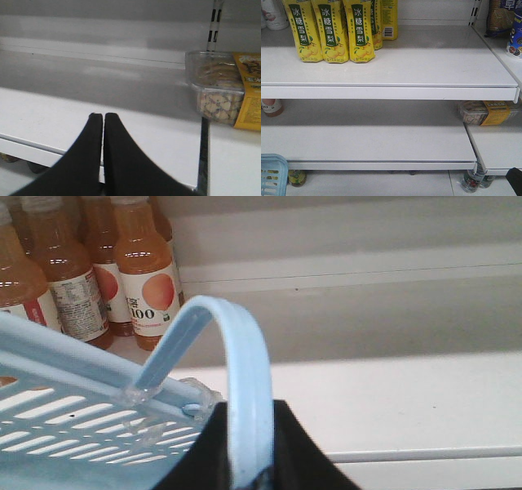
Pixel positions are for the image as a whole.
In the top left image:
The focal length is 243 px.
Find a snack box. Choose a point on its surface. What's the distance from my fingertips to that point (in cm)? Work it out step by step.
Where the fingertips would meet: pixel (104, 131), depth ~ 12.0 cm
Snack box: pixel (222, 89), depth ~ 39.4 cm
Forward = object depth - fingertip depth = 39.4 - 12.0 = 27.4 cm
Right of the fingertips ~ 19.1 cm
Down from the fingertips ~ 0.1 cm
Total distance = sqrt(forward**2 + right**2 + down**2) = sqrt(27.4**2 + 19.1**2 + 0.1**2) = 33.4 cm
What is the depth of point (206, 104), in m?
0.43
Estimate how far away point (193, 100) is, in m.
0.52
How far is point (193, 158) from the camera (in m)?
0.39
